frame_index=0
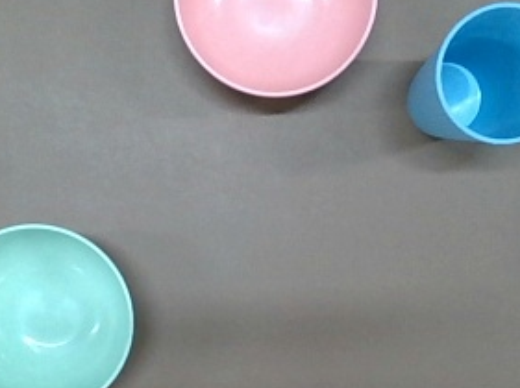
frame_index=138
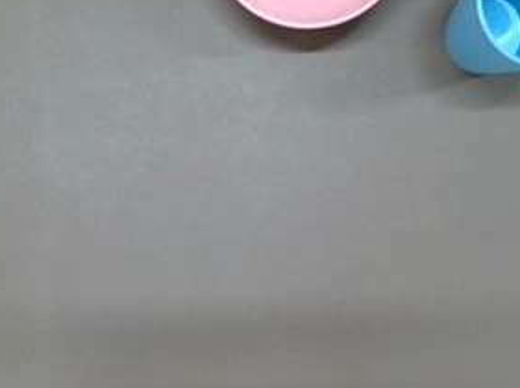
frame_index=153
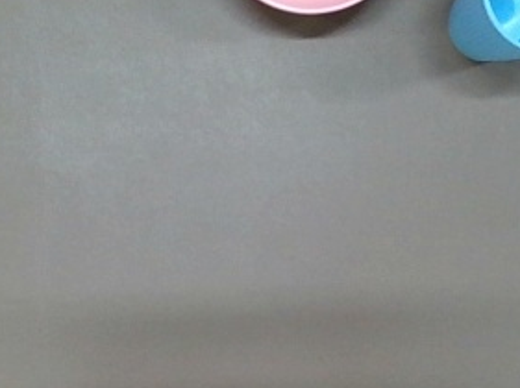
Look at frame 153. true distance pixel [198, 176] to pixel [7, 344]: 196 millimetres
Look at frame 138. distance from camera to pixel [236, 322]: 541 millimetres
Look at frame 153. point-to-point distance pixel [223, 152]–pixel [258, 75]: 62 millimetres
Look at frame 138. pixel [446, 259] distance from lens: 551 millimetres
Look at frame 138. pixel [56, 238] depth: 533 millimetres
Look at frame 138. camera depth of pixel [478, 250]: 552 millimetres
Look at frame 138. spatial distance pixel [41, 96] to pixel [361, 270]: 273 millimetres
